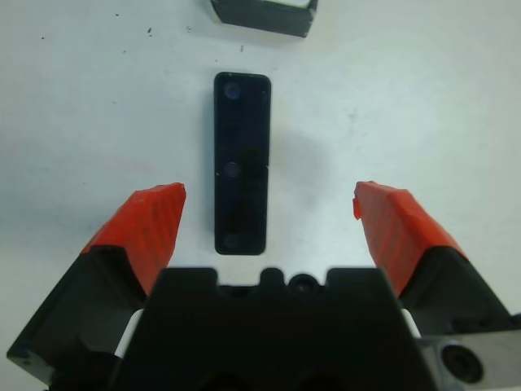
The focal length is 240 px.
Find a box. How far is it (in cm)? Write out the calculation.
Position in the image: (263, 14)
Opposite edges: (219, 19), (313, 19)
Span in pixels = 313 - 219 = 94 px
True span ~ 4.6 cm
Depth = focal length * true span / span in pixels = 240 * 4.6 / 94 = 11.7 cm
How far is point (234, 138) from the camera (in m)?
0.12
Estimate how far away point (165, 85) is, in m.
0.12
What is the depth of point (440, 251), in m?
0.07
